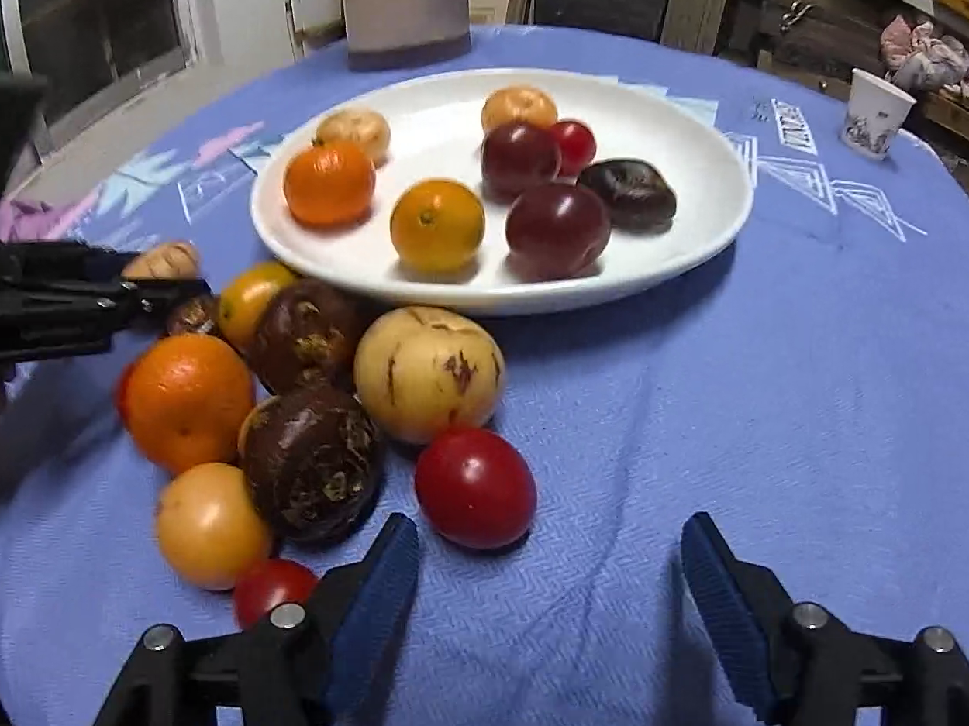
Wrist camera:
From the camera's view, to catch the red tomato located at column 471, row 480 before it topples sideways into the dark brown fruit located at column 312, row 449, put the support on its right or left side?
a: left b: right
a
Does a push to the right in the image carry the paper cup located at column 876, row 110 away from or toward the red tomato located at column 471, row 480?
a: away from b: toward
a
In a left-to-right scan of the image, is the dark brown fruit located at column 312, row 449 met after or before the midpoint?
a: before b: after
a
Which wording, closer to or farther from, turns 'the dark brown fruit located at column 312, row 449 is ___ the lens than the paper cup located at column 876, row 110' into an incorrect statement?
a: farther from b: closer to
a
